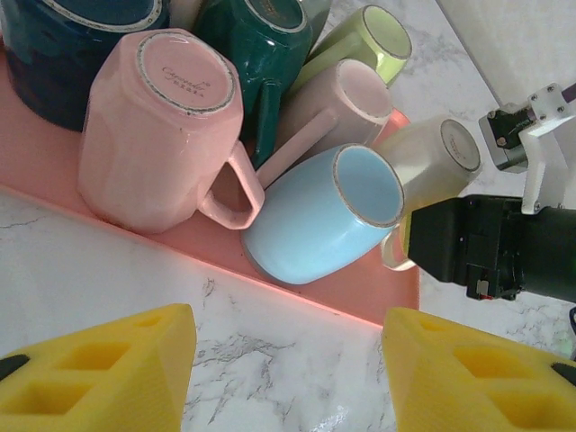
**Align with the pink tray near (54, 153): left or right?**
For the pink tray near (54, 153), it's left.

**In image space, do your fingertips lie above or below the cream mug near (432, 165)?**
In the image, the fingertips are below the cream mug near (432, 165).

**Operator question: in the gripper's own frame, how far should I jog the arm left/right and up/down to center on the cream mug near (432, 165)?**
Move the gripper 102 mm right and 22 mm down.

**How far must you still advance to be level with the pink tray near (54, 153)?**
Roughly 147 mm ahead of the tips.

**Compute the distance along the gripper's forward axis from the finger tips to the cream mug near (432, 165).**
About 175 mm along the axis.

